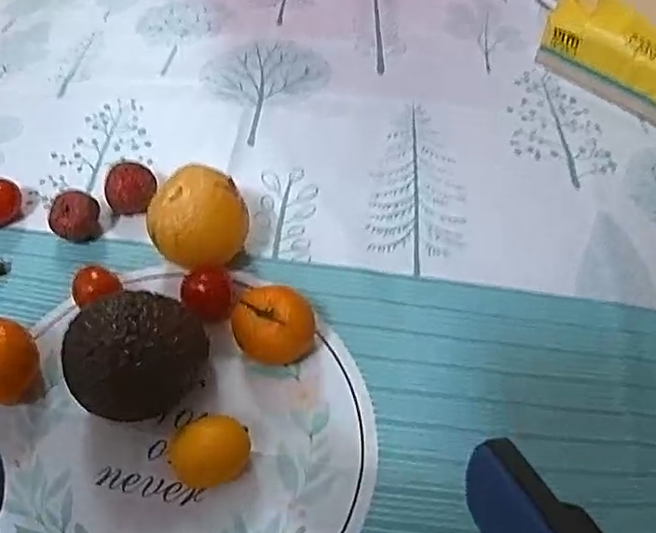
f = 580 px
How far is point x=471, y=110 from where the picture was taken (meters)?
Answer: ~0.398m.
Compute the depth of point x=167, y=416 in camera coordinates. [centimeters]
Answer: ~26.3cm.
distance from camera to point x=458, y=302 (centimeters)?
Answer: ~30.7cm.
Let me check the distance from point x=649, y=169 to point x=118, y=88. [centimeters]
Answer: ~40.8cm.
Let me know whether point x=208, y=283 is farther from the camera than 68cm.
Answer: No.
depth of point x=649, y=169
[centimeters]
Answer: ~37.6cm.
